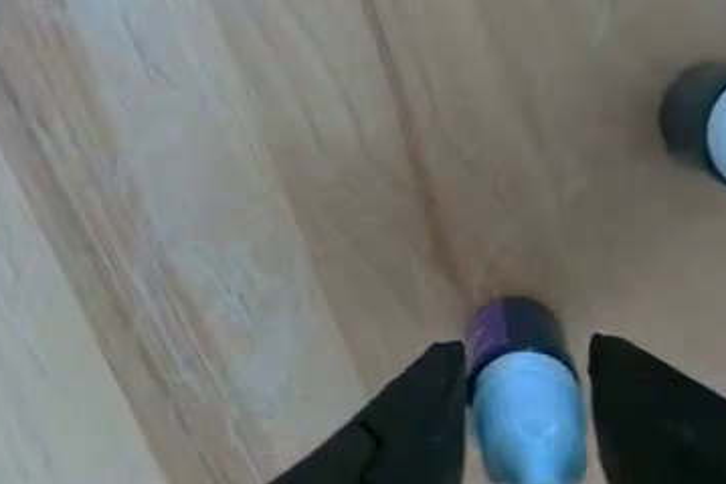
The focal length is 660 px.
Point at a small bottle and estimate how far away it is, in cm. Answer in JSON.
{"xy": [522, 381], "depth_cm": 9.2}
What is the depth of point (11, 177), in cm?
11.6
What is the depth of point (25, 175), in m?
0.116
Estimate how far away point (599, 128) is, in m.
0.113
